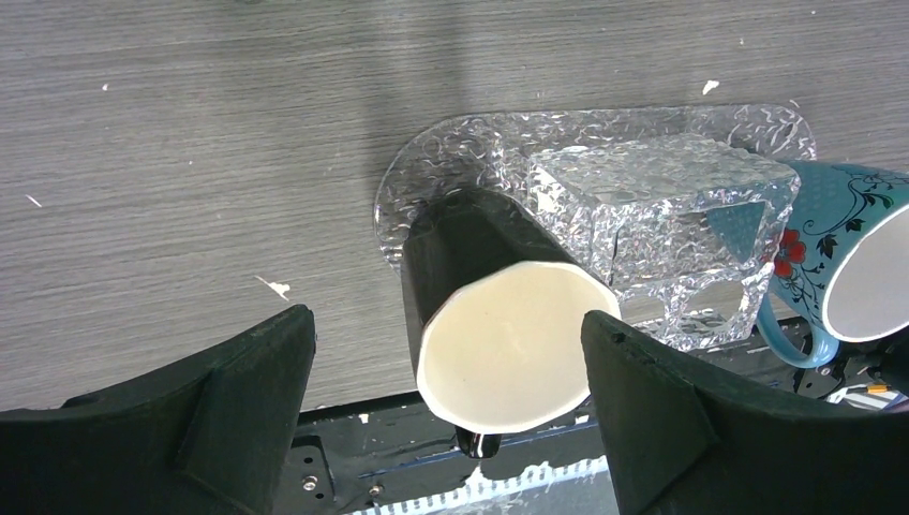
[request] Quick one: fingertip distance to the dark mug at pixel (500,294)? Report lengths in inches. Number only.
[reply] 1.1
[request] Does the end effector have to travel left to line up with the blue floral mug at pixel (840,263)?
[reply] no
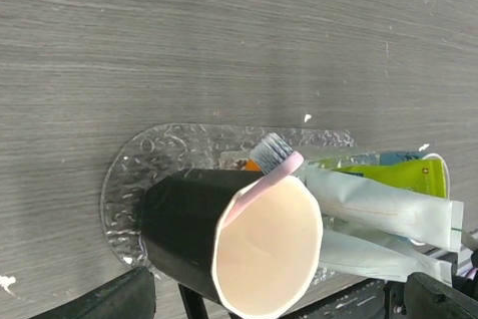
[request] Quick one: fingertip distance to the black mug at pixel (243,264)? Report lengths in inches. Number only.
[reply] 3.6
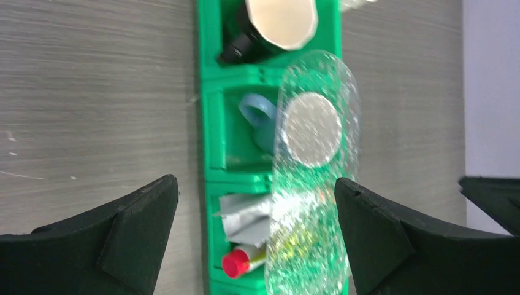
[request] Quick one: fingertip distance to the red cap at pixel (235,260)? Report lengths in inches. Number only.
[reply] 7.2
